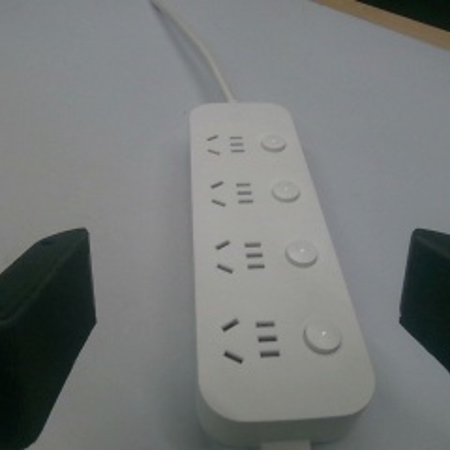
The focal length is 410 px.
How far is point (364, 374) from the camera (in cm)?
15.3
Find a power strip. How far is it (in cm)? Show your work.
Location: (274, 261)
Opposite edges: (195, 278), (341, 274)
Size in the image = √((341 − 195)² + (278 − 274)²) = 146 px
True size ≈ 6.6 cm
Depth = focal length × true size / size in the image = 410 × 6.6 / 146 = 18.5 cm
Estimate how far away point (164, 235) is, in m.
0.237
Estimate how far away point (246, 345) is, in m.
0.160
